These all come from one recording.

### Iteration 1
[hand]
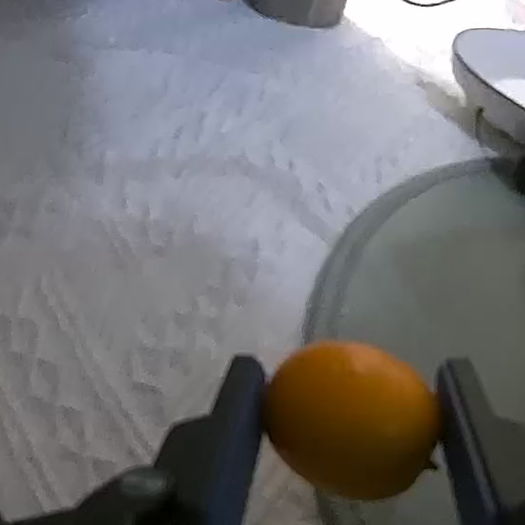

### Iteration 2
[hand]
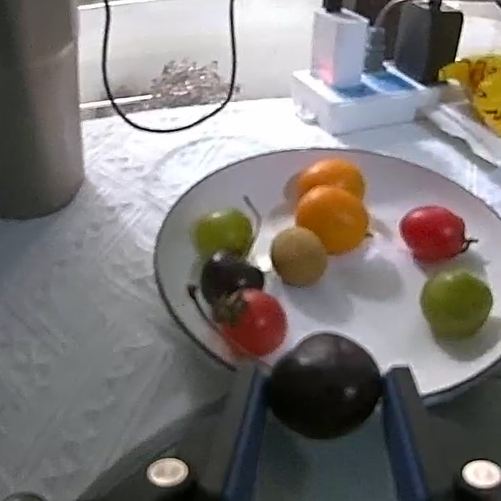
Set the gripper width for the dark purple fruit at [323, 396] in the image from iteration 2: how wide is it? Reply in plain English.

The dark purple fruit at [323, 396] in the image from iteration 2: about 2.7 cm.

